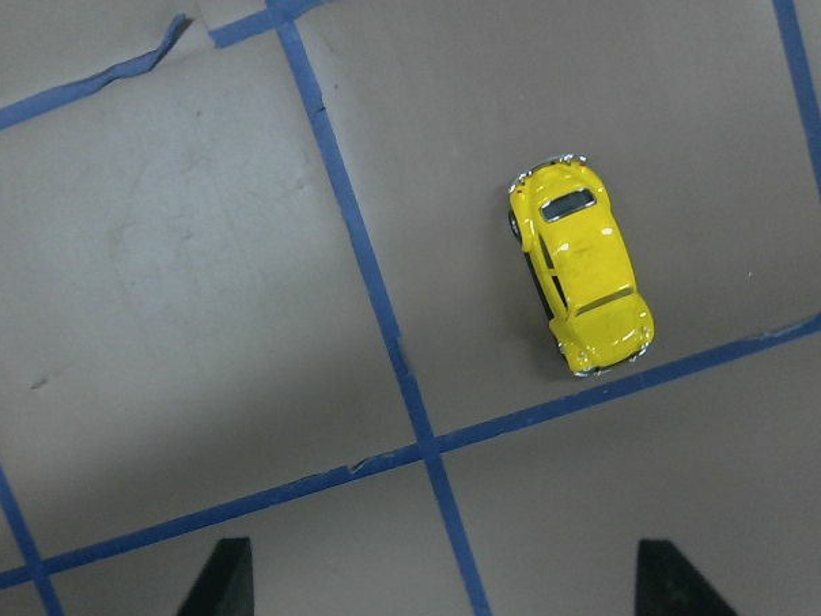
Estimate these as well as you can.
What distance along the pointing axis separates the jaws from the car? Tell me briefly.
Still 15.1 centimetres.

What is the lateral distance, with direction, from the gripper tips to the car? Tell me briefly.
7.1 centimetres to the right.

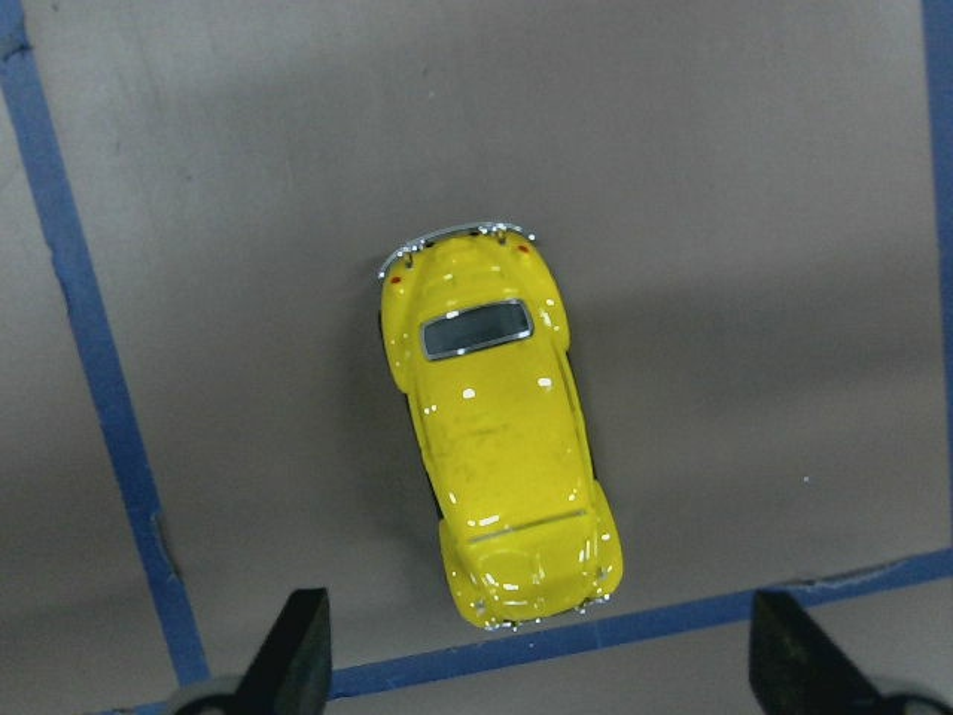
What distance along the pointing axis separates the jaws from the car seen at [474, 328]? Tell me briefly.
Still 0.8 centimetres.

What is the lateral distance, with direction, from the gripper tips to the car? Tell me briefly.
1.4 centimetres to the left.

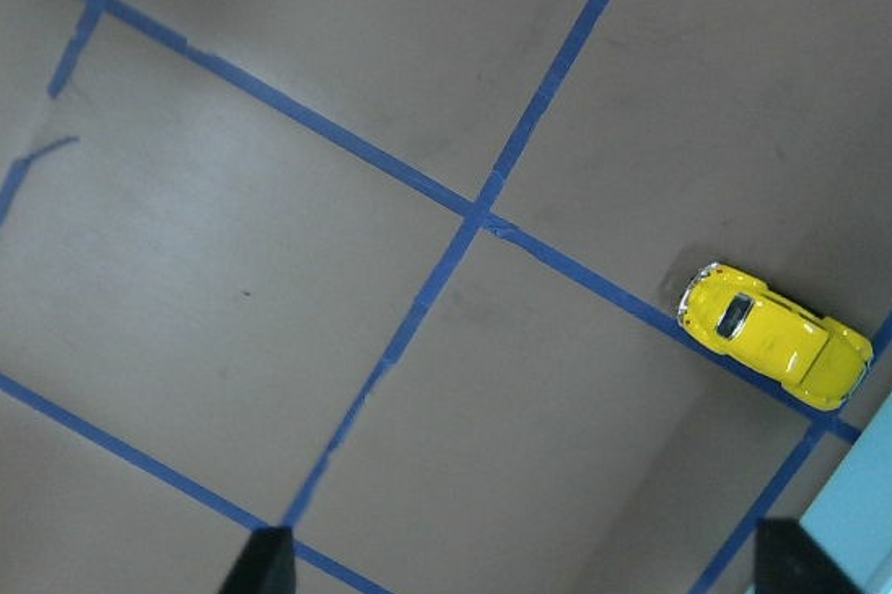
What distance along the pointing axis separates the jaws from the car? Tell me briefly.
Still 24.2 centimetres.

What is the lateral distance, with direction, from the gripper tips to the car? Tell me briefly.
17.0 centimetres to the right.

